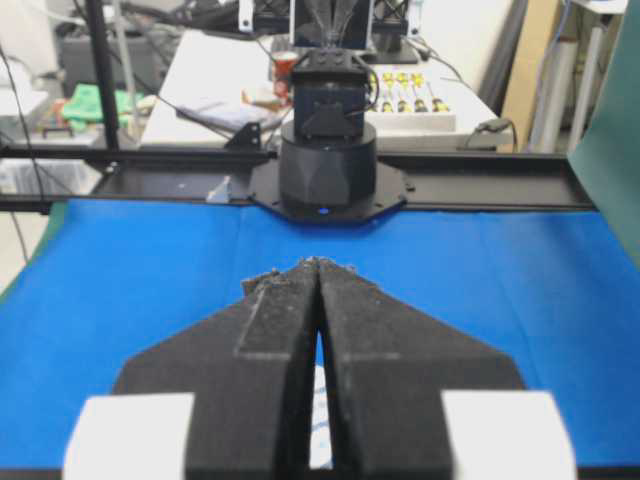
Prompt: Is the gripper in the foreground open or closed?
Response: The gripper is closed, with its fingertips together.

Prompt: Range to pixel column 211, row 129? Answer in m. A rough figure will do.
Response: 1.09

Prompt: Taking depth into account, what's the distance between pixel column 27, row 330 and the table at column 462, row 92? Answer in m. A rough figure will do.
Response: 0.99

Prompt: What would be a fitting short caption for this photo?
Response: Robot gripper over a blue work surface

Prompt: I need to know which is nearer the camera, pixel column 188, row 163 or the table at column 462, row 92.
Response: pixel column 188, row 163

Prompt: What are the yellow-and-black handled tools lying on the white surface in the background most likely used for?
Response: Turning screws

